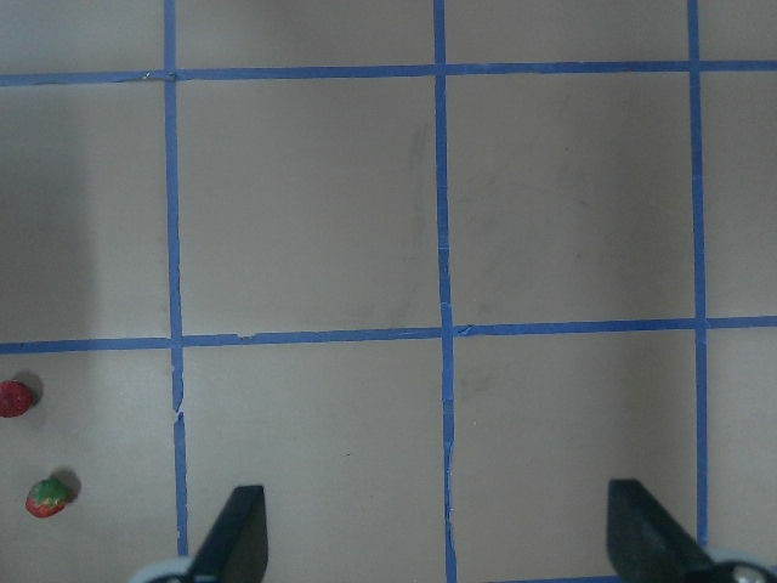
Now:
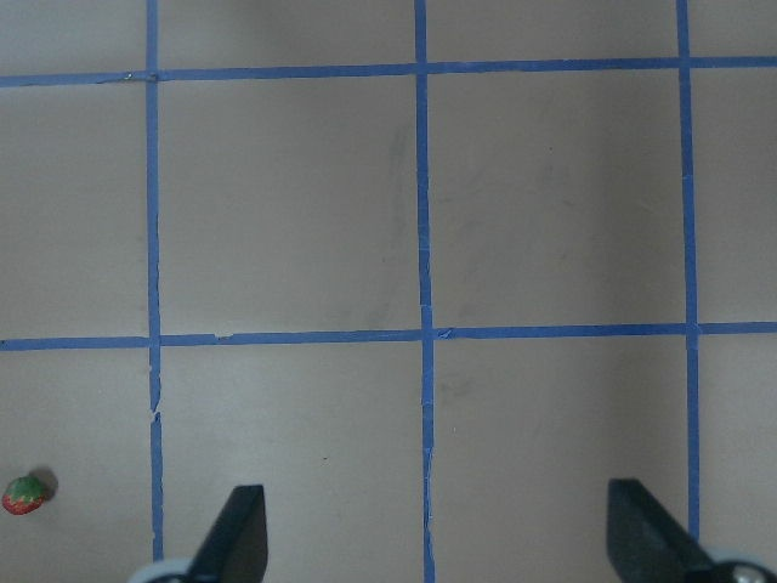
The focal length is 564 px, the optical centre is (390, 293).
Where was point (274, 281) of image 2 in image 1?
[296, 281]
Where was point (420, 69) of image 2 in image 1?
[439, 71]
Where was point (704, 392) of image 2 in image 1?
[712, 385]
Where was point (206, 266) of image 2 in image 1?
[228, 267]
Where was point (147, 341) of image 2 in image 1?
[169, 342]
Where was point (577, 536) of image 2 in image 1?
[592, 524]
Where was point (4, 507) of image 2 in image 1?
[27, 510]
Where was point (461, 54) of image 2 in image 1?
[479, 55]
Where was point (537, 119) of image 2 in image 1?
[553, 120]
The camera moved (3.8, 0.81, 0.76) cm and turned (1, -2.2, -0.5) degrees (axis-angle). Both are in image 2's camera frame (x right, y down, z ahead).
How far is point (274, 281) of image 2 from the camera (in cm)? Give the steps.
Match in image 1: (296, 281)
Lens distortion: small
With the camera's turn undone = (296, 281) rotated by (-1, 2.2, 0.5) degrees = (318, 290)
Shift in x = 318 − 274 = 44 px
Pixels from centre = 318 − 390 = -72 px
Depth = (focal length × move right − pixels from centre × move ahead) / shift = (564 × 3.8 − (-72) × 0.76) / 44 = (2143.2 − (-54.72)) / 44 = 2197.92 / 44 = 50.0 cm
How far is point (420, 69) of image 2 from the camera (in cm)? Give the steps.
Match in image 1: (439, 71)
Lens distortion: small
With the camera's turn undone = (439, 71) rotated by (-1, 2.2, 0.5) degrees = (462, 82)
Shift in x = 462 − 420 = 42 px
Pixels from centre = 462 − 390 = 72 px
Depth = (focal length × move right − pixels from centre × move ahead) / shift = (564 × 3.8 − 72 × 0.76) / 42 = (2143.2 − 54.72) / 42 = 2088.48 / 42 = 49.7 cm
